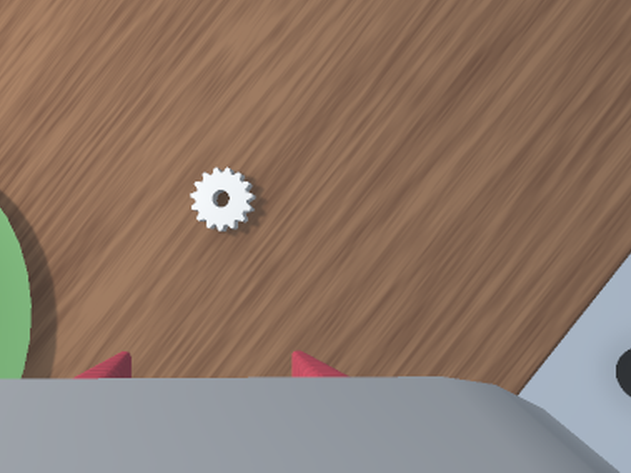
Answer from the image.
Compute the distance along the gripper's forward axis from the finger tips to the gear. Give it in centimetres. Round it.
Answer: Approx. 27 cm
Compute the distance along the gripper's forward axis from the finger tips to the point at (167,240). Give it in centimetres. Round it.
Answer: Approx. 29 cm
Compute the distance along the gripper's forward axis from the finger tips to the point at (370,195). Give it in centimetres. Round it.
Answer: Approx. 26 cm
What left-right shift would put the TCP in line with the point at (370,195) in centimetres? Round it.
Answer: 10 cm to the right
